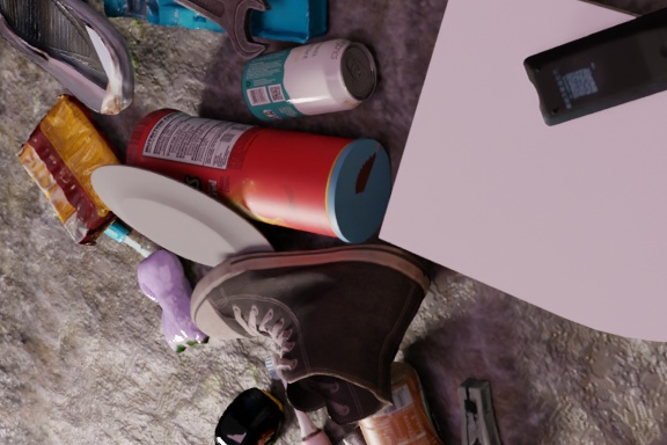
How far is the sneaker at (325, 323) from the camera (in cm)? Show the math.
Edges: (191, 298), (424, 298)
Real size across the line of sight ~ 18.9 cm
Apparent size = 424 - 191 = 233 px
Focal length ~ 1060 px
Depth = focal length * real size / apparent size = 1060 * 18.9 / 233 = 86.0 cm
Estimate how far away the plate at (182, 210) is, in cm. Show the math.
Edges: (98, 168), (265, 250)
Real size across the line of sight ~ 16.1 cm
Apparent size = sqrt((265 - 98)**2 + (250 - 168)**2) = 186 px
Depth = focal length * real size / apparent size = 1060 * 16.1 / 186 = 91.8 cm
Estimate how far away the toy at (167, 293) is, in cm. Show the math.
Edges: (152, 252), (193, 344)
Real size across the line of sight ~ 9.7 cm
Apparent size = sqrt((193 - 152)**2 + (344 - 252)**2) = 101 px
Depth = focal length * real size / apparent size = 1060 * 9.7 / 101 = 101.8 cm
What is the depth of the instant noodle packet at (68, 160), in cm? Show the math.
Edges: (41, 118), (112, 223)
Real size across the line of sight ~ 12.4 cm
Apparent size = sqrt((112 - 41)**2 + (223 - 118)**2) = 127 px
Depth = focal length * real size / apparent size = 1060 * 12.4 / 127 = 103.5 cm
